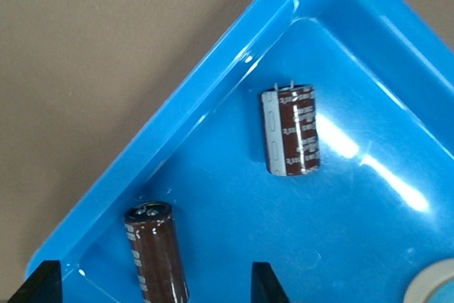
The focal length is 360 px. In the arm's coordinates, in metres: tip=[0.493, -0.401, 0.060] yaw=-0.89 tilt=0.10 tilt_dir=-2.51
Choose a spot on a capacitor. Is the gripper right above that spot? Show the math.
Capacitor: pixel (150, 223)
Spot straight below the gripper: (160, 245)
Error right in the picture ≈ -0.005 m
Error up in the picture ≈ 0.013 m
Picture right, in the arm's axes = (cos(yaw), sin(yaw)) = (cos(-0.89), sin(-0.89)) = (0.629, -0.777)
Picture up, in the arm's axes = (-sin(yaw), cos(yaw)) = (0.777, 0.629)
Move = error right × picture right + error up × picture up = -0.005 × (0.629, -0.777) + 0.013 × (0.777, 0.629) = (0.007, 0.012) m
Target = tip + move = (0.493, -0.401) + (0.007, 0.012) = (0.500, -0.389) m
Distance to move = √(0.007² + 0.012²) = 0.014 m
Lined up (within 0.02 m)? 0.014 < 0.02, so yes
